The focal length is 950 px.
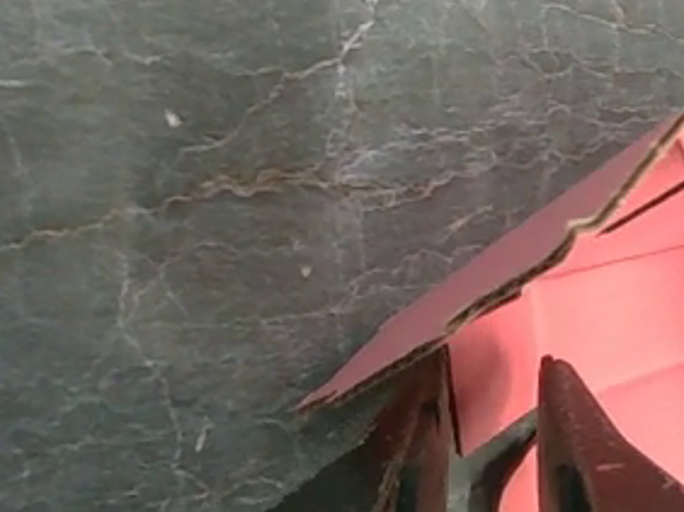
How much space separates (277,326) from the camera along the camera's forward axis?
0.475 feet

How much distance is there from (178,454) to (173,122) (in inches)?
1.82

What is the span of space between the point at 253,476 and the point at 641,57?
0.109 m

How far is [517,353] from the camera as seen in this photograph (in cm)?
16.4

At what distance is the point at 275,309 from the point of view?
14.5cm

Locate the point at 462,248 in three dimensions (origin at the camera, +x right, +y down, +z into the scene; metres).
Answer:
(0.021, -0.001, 0.160)

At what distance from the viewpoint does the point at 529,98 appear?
0.552ft

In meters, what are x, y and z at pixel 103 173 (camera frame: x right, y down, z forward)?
(-0.031, -0.011, 0.134)

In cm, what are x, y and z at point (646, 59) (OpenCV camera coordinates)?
(6.0, -3.9, 18.3)

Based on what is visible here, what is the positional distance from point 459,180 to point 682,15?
68 millimetres

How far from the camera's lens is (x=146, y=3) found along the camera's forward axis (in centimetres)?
13.7

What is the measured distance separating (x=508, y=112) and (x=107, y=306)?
75 millimetres

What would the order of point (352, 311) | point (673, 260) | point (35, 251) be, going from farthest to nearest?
point (673, 260) > point (352, 311) > point (35, 251)

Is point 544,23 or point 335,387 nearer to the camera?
point 335,387

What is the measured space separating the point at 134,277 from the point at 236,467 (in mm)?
31

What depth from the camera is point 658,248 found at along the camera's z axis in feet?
0.592

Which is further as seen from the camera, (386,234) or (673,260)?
(673,260)

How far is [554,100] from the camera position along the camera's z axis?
0.562 feet

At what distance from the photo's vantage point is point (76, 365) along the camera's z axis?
0.432 ft

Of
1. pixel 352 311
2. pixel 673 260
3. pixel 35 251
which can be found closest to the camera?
pixel 35 251

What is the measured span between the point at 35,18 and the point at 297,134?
38mm

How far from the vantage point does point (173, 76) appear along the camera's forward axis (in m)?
0.139

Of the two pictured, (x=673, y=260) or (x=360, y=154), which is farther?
(x=673, y=260)
